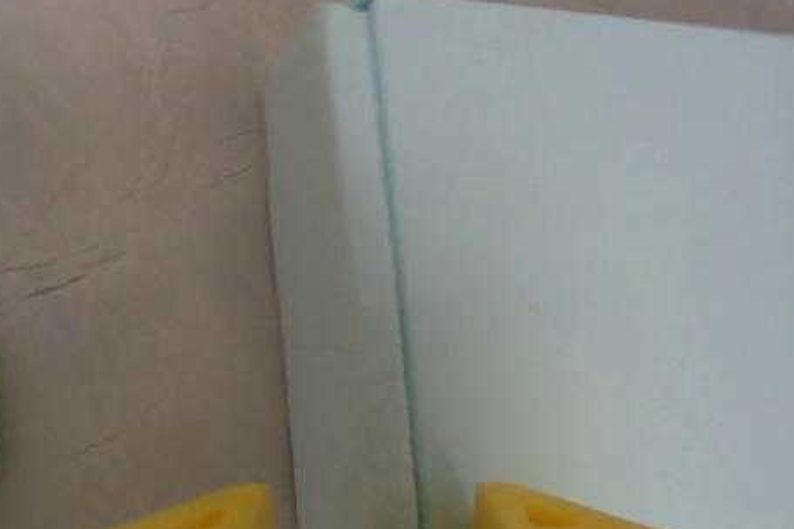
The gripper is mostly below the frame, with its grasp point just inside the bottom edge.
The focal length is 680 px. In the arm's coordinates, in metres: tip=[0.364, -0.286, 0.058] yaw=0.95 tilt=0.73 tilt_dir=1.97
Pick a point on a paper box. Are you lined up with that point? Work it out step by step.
Paper box: pixel (654, 295)
Spot straight below the gripper: (372, 520)
Gap right in the picture ≈ 0.048 m
Gap up in the picture ≈ 0.032 m
Picture right, in the arm's axes = (cos(yaw), sin(yaw)) = (cos(0.95), sin(0.95)) = (0.582, 0.813)
Picture up, in the arm's axes = (-sin(yaw), cos(yaw)) = (-0.813, 0.582)
Move = gap right * picture right + gap up * picture up = 0.048 * (0.582, 0.813) + 0.032 * (-0.813, 0.582) = (0.002, 0.058) m
Target = tip + move = (0.364, -0.286) + (0.002, 0.058) = (0.366, -0.228) m
Length of the move = sqrt(0.002^2 + 0.058^2) = 0.058 m
Lined up (within 0.02 m)? 0.058 >= 0.02, so no
